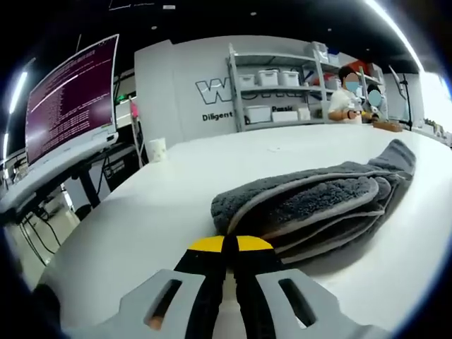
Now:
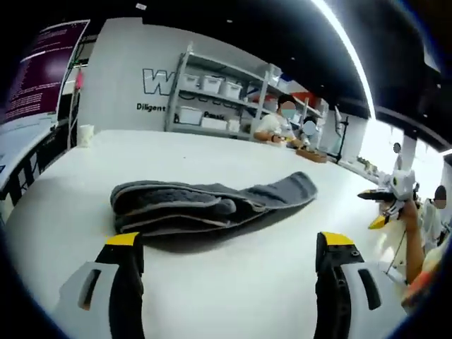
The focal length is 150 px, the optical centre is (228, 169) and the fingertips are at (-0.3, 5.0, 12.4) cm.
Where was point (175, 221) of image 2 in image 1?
[332, 229]
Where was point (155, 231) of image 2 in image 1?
[301, 253]
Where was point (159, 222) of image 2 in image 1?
[310, 239]
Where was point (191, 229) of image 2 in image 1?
[353, 234]
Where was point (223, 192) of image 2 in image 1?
[370, 170]
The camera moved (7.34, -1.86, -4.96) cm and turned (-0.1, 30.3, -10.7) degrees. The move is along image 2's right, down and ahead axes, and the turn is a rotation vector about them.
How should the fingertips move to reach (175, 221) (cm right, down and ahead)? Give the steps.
Match in image 1: (332, 229)
Lens distortion: too large to triangulate
Estimated depth ≈ 16.4 cm
Right of the camera ≈ -6.4 cm
Down from the camera ≈ 6.2 cm
Offset = (right, down, depth) − fingertips = (-6.4, 6.2, 16.4) − (-0.3, 5.0, 12.4) = (-6.1, 1.2, 4.0) cm
Between the fingers? no
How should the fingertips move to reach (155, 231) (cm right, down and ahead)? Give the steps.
Match in image 1: (301, 253)
Lens distortion: too large to triangulate
Estimated depth ≈ 15.2 cm
Right of the camera ≈ -8.8 cm
Down from the camera ≈ 7.4 cm
Offset = (right, down, depth) − fingertips = (-8.8, 7.4, 15.2) − (-0.3, 5.0, 12.4) = (-8.5, 2.4, 2.8) cm
Between the fingers? no
